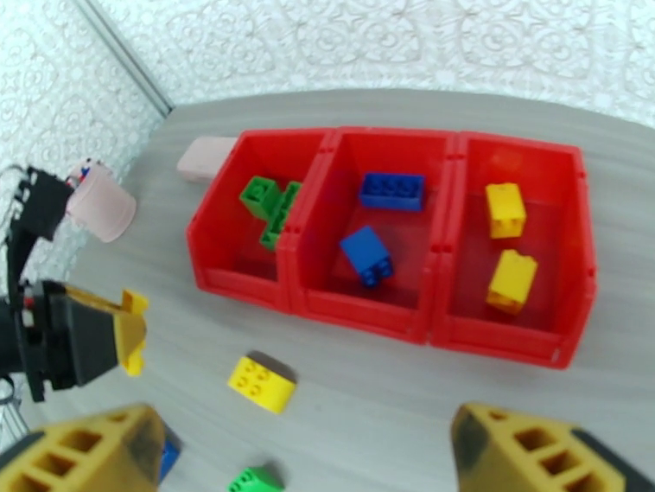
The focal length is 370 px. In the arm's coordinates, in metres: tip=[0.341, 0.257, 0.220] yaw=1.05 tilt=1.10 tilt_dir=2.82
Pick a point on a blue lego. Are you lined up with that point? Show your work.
Blue lego: at (365, 250)
Where the gripper would land, going straight down: (410, 443)
Error right in the picture ≈ -0.018 m
Error up in the picture ≈ 0.165 m
Picture right, in the arm's axes = (cos(yaw), sin(yaw)) = (cos(1.05), sin(1.05)) = (0.498, 0.867)
Picture up, in the arm's axes = (-sin(yaw), cos(yaw)) = (-0.867, 0.498)
Move = error right · picture right + error up · picture up = -0.018 · (0.498, 0.867) + 0.165 · (-0.867, 0.498) = (-0.152, 0.067) m
Target = tip + move = (0.341, 0.257) + (-0.152, 0.067) = (0.189, 0.324) m
Distance to move = √((-0.152)² + 0.067²) = 0.166 m
Lined up (within 0.02 m)? 0.166 ≥ 0.02, so no
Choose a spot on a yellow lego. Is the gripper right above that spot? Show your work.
Yellow lego: at (252, 380)
Where the gripper would land, going straight down: (410, 443)
Error right in the picture ≈ -0.134 m
Error up in the picture ≈ 0.064 m
Picture right, in the arm's axes = (cos(yaw), sin(yaw)) = (cos(1.05), sin(1.05)) = (0.498, 0.867)
Picture up, in the arm's axes = (-sin(yaw), cos(yaw)) = (-0.867, 0.498)
Move = error right · picture right + error up · picture up = -0.134 · (0.498, 0.867) + 0.064 · (-0.867, 0.498) = (-0.122, -0.084) m
Target = tip + move = (0.341, 0.257) + (-0.122, -0.084) = (0.219, 0.173) m
Distance to move = √((-0.122)² + (-0.084)²) = 0.148 m
Lined up (within 0.02 m)? 0.148 ≥ 0.02, so no
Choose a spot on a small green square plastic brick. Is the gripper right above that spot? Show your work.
Small green square plastic brick: at (259, 194)
Where the gripper would land, going straight down: (410, 443)
Error right in the picture ≈ -0.124 m
Error up in the picture ≈ 0.255 m
Picture right, in the arm's axes = (cos(yaw), sin(yaw)) = (cos(1.05), sin(1.05)) = (0.498, 0.867)
Picture up, in the arm's axes = (-sin(yaw), cos(yaw)) = (-0.867, 0.498)
Move = error right · picture right + error up · picture up = -0.124 · (0.498, 0.867) + 0.255 · (-0.867, 0.498) = (-0.283, 0.019) m
Target = tip + move = (0.341, 0.257) + (-0.283, 0.019) = (0.058, 0.276) m
Distance to move = √((-0.283)² + 0.019²) = 0.284 m
Lined up (within 0.02 m)? 0.284 ≥ 0.02, so no
